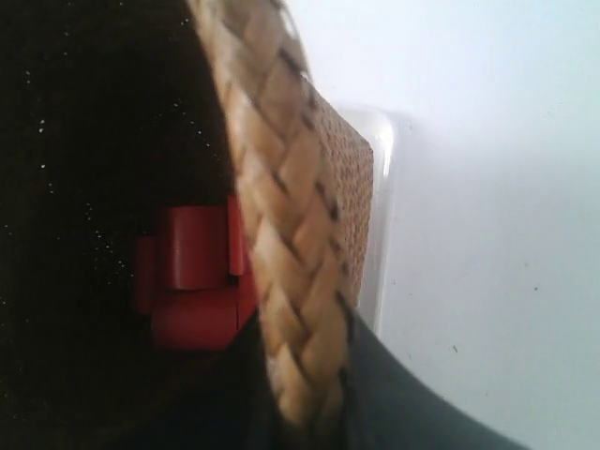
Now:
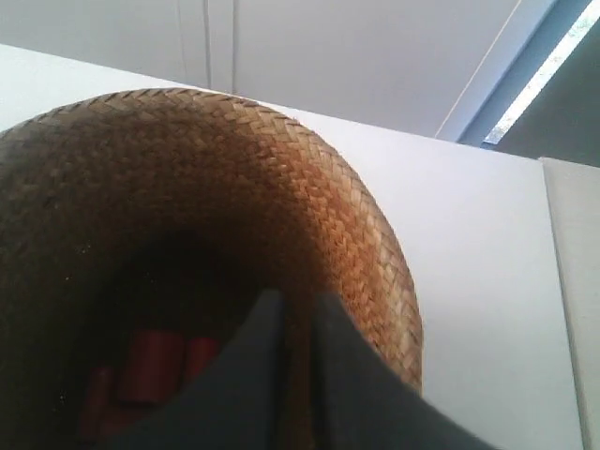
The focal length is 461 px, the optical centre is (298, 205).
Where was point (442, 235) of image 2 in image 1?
[572, 57]
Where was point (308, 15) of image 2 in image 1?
out of view
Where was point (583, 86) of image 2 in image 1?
out of view
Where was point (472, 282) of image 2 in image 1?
out of view
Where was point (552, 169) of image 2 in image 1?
out of view
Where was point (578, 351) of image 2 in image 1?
out of view
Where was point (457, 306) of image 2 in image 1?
[586, 147]
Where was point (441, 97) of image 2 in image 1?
out of view
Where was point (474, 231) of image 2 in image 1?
out of view
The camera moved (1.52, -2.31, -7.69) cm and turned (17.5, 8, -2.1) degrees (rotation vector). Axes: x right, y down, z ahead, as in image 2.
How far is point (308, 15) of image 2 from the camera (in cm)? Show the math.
In image 1: out of view, so can't triangulate
Depth by eye ≈ 72.1 cm
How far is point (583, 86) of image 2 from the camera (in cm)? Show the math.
In image 1: out of view, so can't triangulate
Depth by eye ≈ 80.2 cm
